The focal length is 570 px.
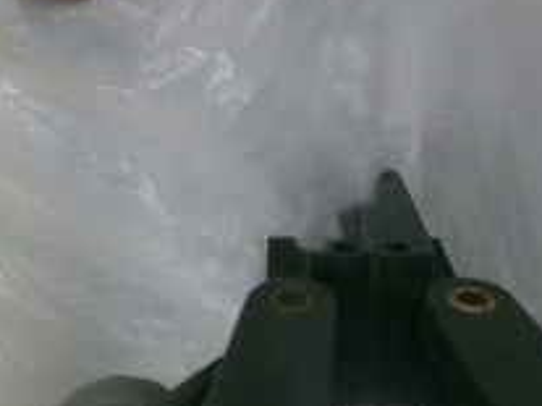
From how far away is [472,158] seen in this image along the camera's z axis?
0.409ft

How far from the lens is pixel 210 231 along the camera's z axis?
0.130 metres

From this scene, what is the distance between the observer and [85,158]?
0.152 m

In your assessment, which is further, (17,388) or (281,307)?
(17,388)

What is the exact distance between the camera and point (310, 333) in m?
0.064

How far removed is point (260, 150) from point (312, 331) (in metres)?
0.076

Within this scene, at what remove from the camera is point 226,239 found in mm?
127

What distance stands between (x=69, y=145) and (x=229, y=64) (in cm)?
4.8

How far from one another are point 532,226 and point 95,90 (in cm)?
11.9

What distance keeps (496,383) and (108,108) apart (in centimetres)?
12.8

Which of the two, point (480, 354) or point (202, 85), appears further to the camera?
point (202, 85)

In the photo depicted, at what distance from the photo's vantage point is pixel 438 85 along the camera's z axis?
0.444ft

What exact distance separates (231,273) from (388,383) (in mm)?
49

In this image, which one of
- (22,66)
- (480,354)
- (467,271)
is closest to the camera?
(480,354)

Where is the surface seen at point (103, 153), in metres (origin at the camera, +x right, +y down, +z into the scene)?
(-0.044, -0.013, 0.151)

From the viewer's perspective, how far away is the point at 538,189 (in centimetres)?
11.4

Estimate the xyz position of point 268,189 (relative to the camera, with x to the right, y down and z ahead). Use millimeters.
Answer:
(0, -3, 128)

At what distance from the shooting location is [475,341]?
63 mm

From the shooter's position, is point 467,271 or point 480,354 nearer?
point 480,354

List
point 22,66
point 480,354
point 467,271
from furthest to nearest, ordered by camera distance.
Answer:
point 22,66 → point 467,271 → point 480,354

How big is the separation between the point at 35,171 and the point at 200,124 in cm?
4.7

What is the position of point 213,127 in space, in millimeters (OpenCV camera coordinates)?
(-14, -19, 144)

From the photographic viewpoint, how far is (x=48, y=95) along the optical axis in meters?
0.162
